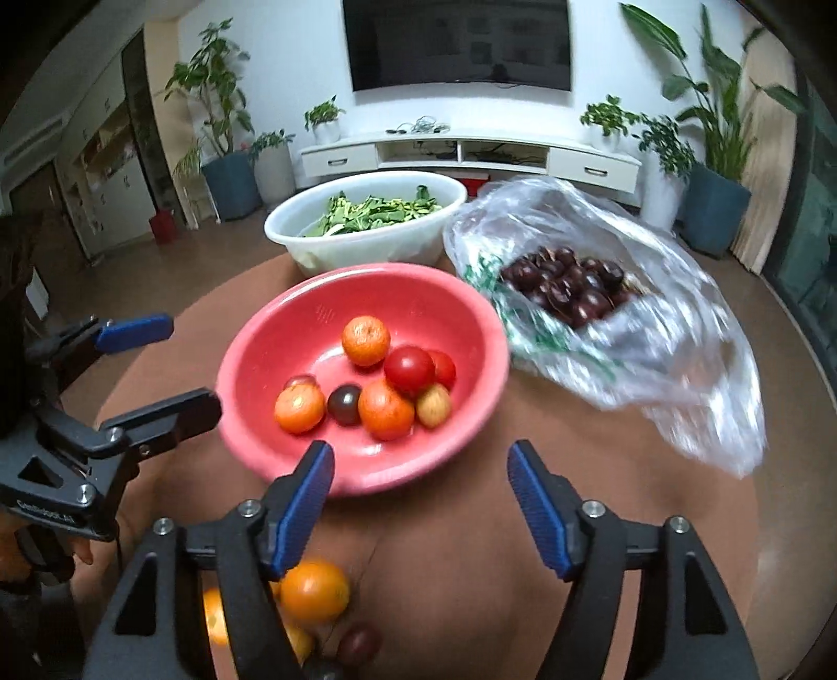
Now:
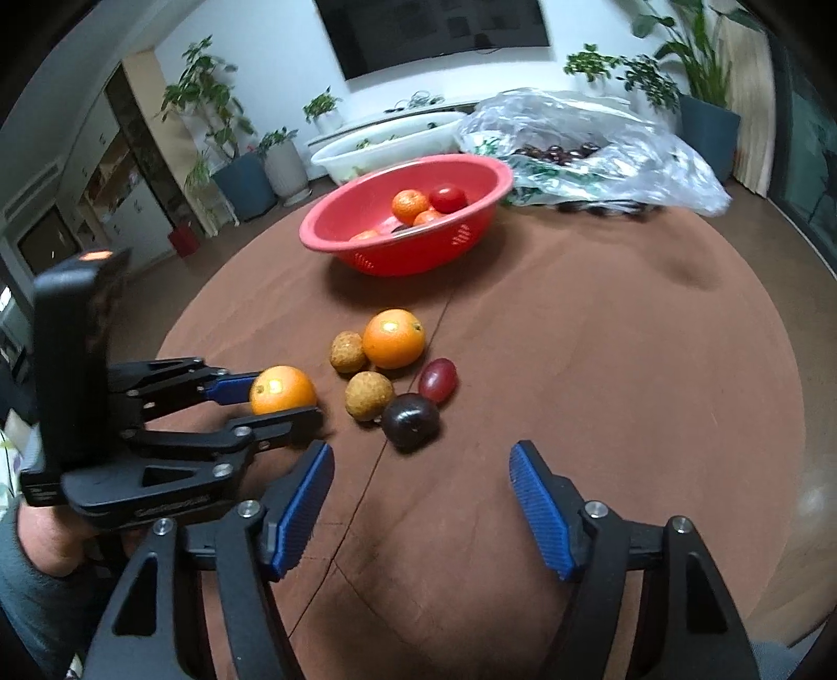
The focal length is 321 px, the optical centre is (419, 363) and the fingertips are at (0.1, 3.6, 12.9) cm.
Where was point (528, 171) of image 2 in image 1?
[528, 332]
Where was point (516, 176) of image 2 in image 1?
[511, 334]
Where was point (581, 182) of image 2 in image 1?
[596, 370]
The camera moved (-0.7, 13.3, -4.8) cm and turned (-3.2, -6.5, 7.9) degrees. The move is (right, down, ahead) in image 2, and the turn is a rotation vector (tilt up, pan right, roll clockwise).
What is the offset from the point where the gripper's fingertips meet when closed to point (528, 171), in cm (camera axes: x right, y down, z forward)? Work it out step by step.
Same point in image 1: (528, 332)
Lens distortion: too large to triangulate
Depth by eye ≈ 24.7 cm
Right of the camera ≈ 10.0 cm
Down from the camera ≈ -17.8 cm
Offset = (right, down, depth) - fingertips = (10.0, -17.8, 24.7) - (0.1, 3.6, 12.9) = (9.9, -21.4, 11.8) cm
Would closing now pinch that exact spot? no
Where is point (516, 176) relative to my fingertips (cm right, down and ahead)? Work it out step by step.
Same point in image 1: (511, 334)
Lens distortion: too large to triangulate
Depth by eye ≈ 26.0 cm
Right of the camera ≈ 9.2 cm
Down from the camera ≈ -18.0 cm
Offset = (right, down, depth) - fingertips = (9.2, -18.0, 26.0) - (0.1, 3.6, 12.9) = (9.1, -21.6, 13.1) cm
Would closing now pinch that exact spot? no
